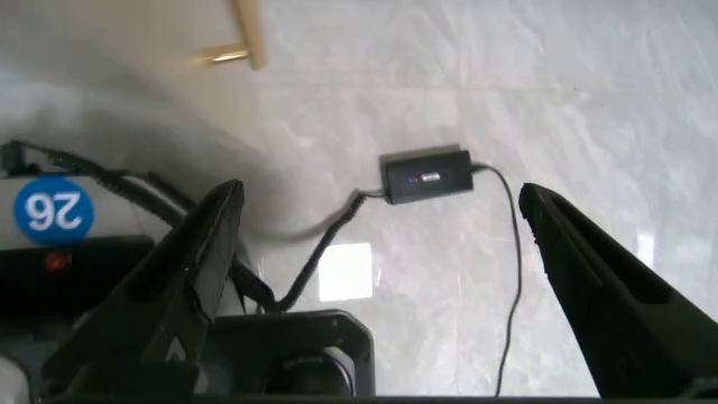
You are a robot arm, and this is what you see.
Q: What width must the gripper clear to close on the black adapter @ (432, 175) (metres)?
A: 0.096 m
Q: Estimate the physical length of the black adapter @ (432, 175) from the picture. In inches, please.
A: Around 8.1 in long.
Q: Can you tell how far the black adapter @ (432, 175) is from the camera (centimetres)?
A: It's 82.0 cm away.
